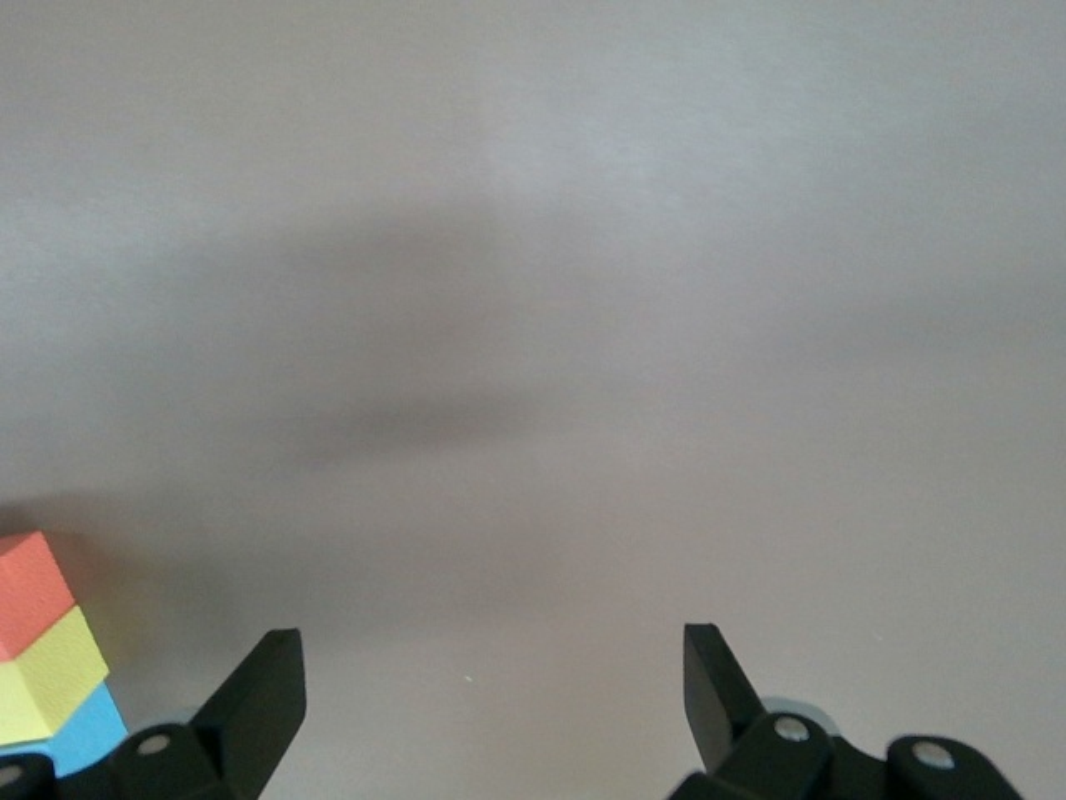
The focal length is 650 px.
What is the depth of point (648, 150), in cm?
36.9
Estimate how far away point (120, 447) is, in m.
0.423
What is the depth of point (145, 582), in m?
0.456
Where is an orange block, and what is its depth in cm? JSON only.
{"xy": [35, 592], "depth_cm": 43.0}
